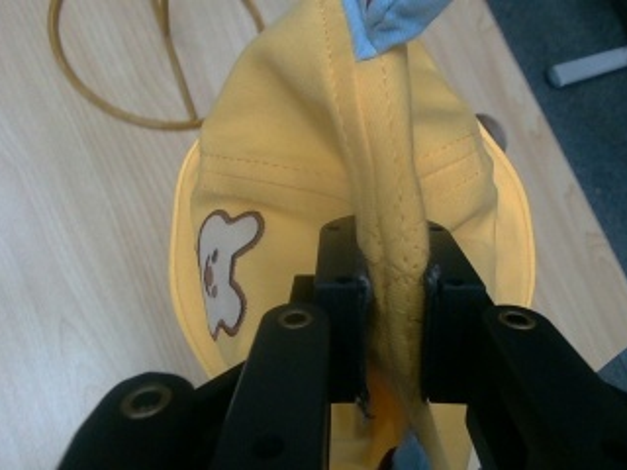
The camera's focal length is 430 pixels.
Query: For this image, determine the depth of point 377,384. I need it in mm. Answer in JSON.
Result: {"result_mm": 92}
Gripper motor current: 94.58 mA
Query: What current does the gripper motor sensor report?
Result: The gripper motor current reads 94.58 mA.
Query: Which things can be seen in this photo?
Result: A yellow fabric hat with an animal patch, a black gripper, a yellowish cord, a light wooden table and a grey bar over a dark floor are in view.
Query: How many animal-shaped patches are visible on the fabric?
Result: There is one animal-shaped patch visible.
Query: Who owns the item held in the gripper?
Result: Can't tell from the photo.
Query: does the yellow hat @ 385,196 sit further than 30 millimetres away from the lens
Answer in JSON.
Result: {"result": true}
